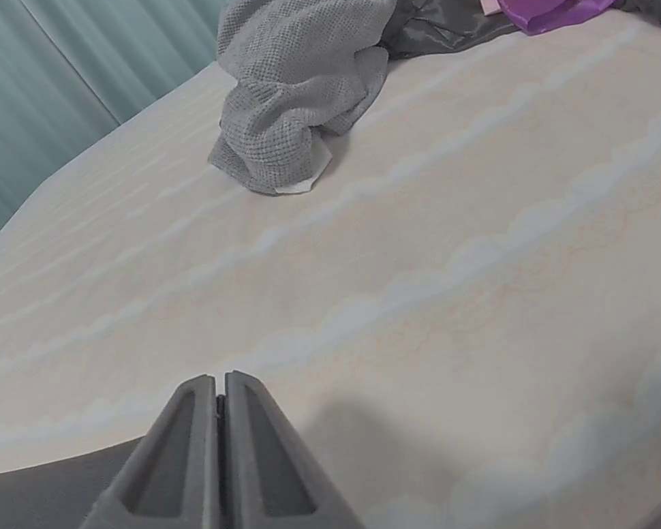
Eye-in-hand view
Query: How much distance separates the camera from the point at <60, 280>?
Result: 29.7 cm
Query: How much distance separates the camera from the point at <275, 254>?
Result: 19.3 cm
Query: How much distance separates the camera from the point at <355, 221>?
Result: 18.5 cm
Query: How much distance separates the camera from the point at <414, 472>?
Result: 10.2 cm
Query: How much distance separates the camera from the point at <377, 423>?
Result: 11.6 cm
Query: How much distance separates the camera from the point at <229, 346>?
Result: 16.1 cm
